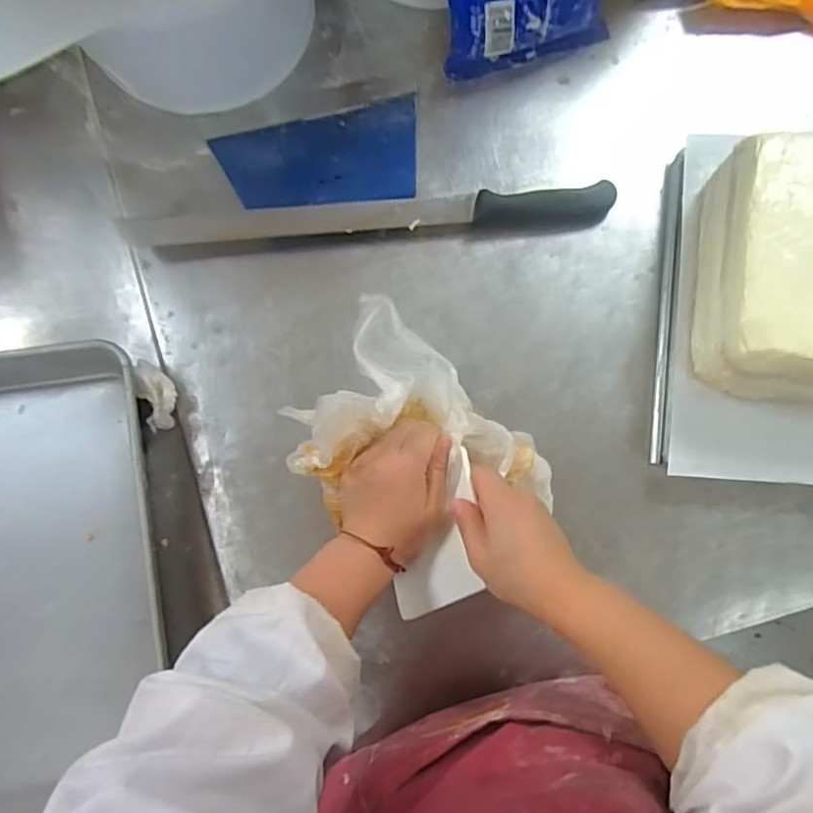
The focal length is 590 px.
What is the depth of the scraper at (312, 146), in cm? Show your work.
Edges: (214, 158), (416, 114)
Real size ≈ 17.8 cm
Size in the image = sqrt((416 - 214)^2 + (158 - 114)^2) = 207 px
Depth = focal length * real size / size in the image = 590 * 17.8 / 207 = 50.7 cm
